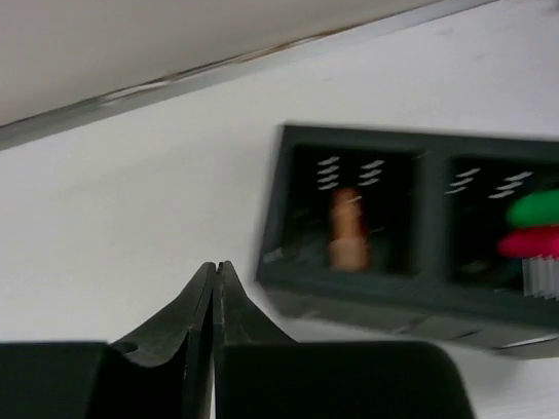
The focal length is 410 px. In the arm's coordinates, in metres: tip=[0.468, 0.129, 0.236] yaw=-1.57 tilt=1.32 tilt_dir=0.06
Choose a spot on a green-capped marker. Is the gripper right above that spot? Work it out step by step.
Green-capped marker: at (536, 210)
Spot straight below the gripper: (282, 346)
Error right in the image ≈ 0.156 m
Error up in the image ≈ 0.051 m
Image right, in the arm's axes = (cos(yaw), sin(yaw)) = (cos(-1.57), sin(-1.57)) = (0.001, -1.000)
Image up, in the arm's axes = (-sin(yaw), cos(yaw)) = (1.000, 0.001)
Move = error right * image right + error up * image up = 0.156 * (0.001, -1.000) + 0.051 * (1.000, 0.001) = (0.051, -0.156) m
New position = tip + move = (0.468, 0.129) + (0.051, -0.156) = (0.519, -0.027) m
Distance to move = sqrt(0.051^2 + (-0.156)^2) = 0.164 m
Lined up (within 0.02 m)? 0.164 >= 0.02, so no
